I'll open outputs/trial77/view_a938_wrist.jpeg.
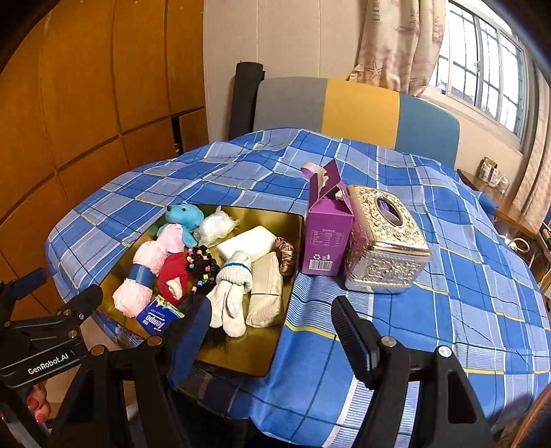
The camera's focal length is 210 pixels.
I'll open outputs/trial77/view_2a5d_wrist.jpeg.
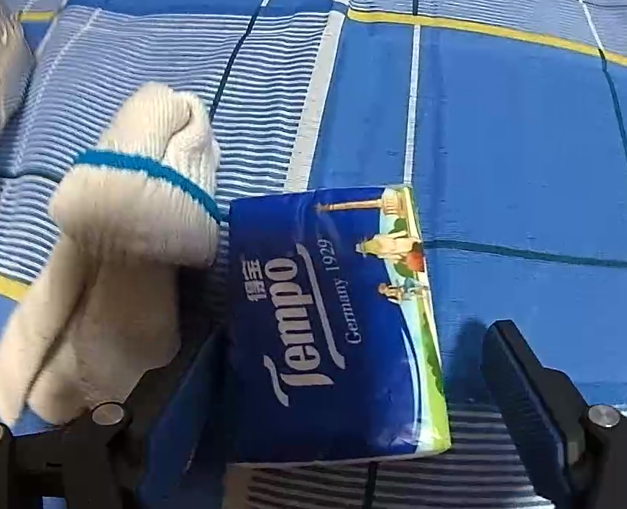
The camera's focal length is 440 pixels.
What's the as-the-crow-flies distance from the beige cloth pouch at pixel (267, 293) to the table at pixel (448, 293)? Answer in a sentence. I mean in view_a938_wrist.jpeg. Going straight from the beige cloth pouch at pixel (267, 293) to the table at pixel (448, 293) covers 347 mm.
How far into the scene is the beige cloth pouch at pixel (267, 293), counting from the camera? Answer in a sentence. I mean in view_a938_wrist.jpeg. The distance between the camera and the beige cloth pouch at pixel (267, 293) comes out to 273 mm.
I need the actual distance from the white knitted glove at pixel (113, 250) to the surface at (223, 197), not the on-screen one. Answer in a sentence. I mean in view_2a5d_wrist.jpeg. The white knitted glove at pixel (113, 250) and the surface at (223, 197) are 52 mm apart.
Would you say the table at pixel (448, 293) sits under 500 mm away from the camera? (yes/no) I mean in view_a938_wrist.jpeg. yes
